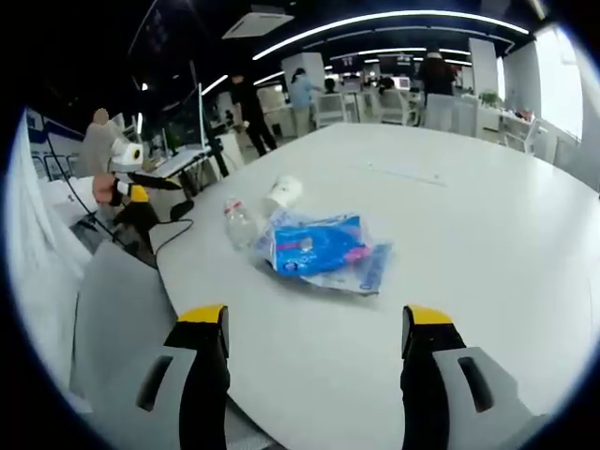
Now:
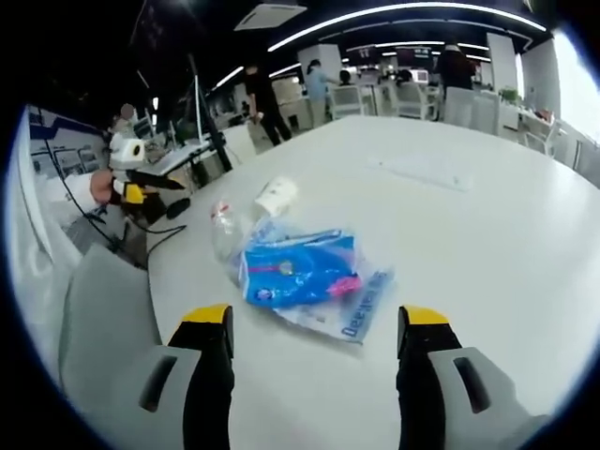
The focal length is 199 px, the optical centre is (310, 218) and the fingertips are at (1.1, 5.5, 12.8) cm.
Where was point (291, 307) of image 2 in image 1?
[314, 275]
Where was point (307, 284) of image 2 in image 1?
[325, 255]
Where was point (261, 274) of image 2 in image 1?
[286, 250]
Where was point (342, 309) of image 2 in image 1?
[357, 273]
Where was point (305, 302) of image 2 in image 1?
[325, 270]
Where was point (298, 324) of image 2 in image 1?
[323, 286]
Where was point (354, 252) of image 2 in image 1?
[361, 229]
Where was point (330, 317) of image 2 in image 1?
[348, 278]
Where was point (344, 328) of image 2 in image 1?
[361, 285]
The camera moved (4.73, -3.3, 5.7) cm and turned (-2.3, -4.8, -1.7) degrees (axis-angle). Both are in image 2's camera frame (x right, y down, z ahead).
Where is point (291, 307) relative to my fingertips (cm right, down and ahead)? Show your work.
Same point in image 1: (314, 275)
Lens distortion: too large to triangulate
Depth ≈ 20.5 cm
Right of the camera ≈ -2.2 cm
Down from the camera ≈ 10.0 cm
Offset = (right, down, depth) − fingertips = (-2.2, 10.0, 20.5) − (1.1, 5.5, 12.8) = (-3.3, 4.5, 7.7) cm
Between the fingers? no
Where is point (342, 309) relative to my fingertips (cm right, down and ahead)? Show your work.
Same point in image 1: (357, 273)
Lens distortion: too large to triangulate
Depth ≈ 19.3 cm
Right of the camera ≈ 3.4 cm
Down from the camera ≈ 9.7 cm
Offset = (right, down, depth) − fingertips = (3.4, 9.7, 19.3) − (1.1, 5.5, 12.8) = (2.3, 4.2, 6.5) cm
Between the fingers? no
